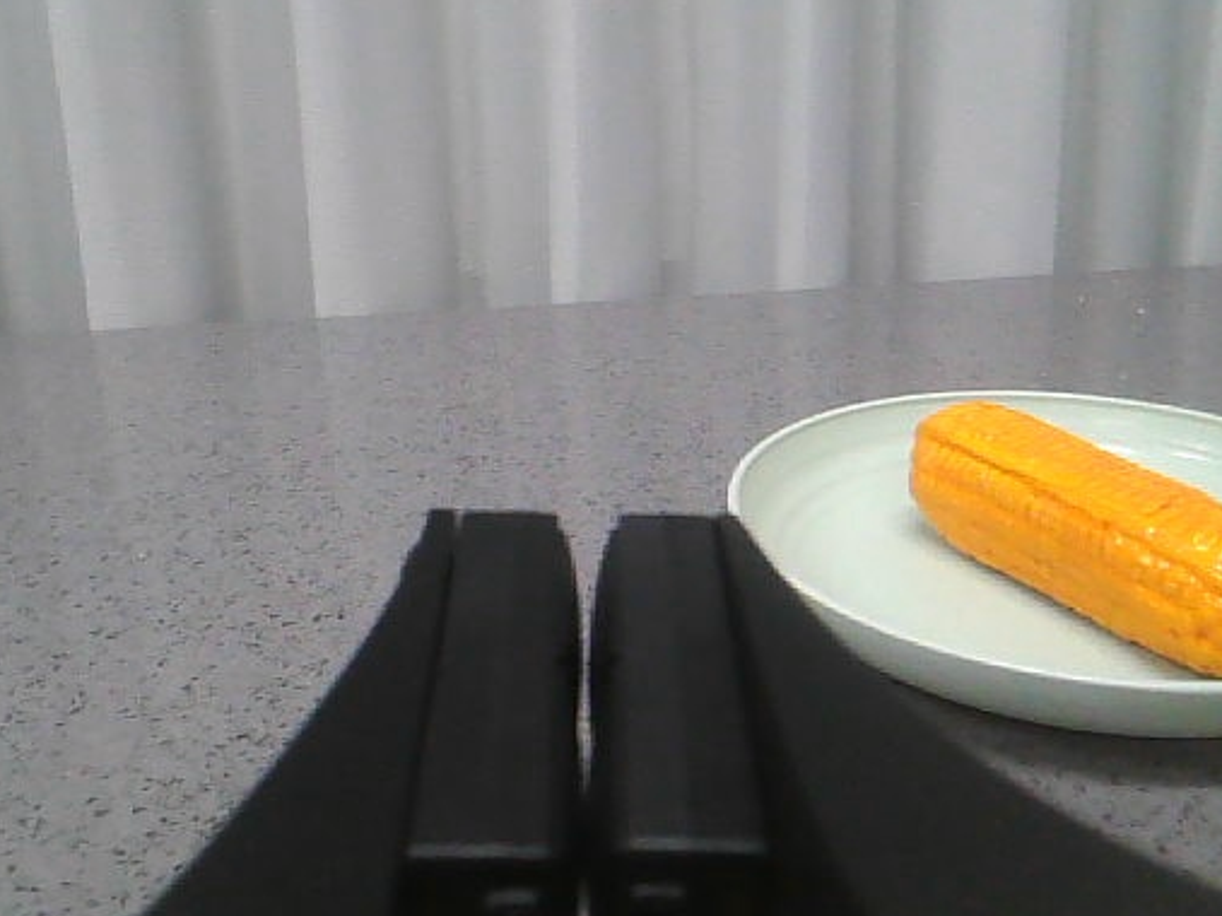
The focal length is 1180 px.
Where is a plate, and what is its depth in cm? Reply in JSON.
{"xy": [823, 497], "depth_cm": 40.2}
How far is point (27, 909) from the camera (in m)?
0.244
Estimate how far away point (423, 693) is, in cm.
8.3
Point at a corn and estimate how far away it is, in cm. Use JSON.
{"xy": [1097, 531], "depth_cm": 30.9}
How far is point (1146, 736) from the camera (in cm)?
26.5
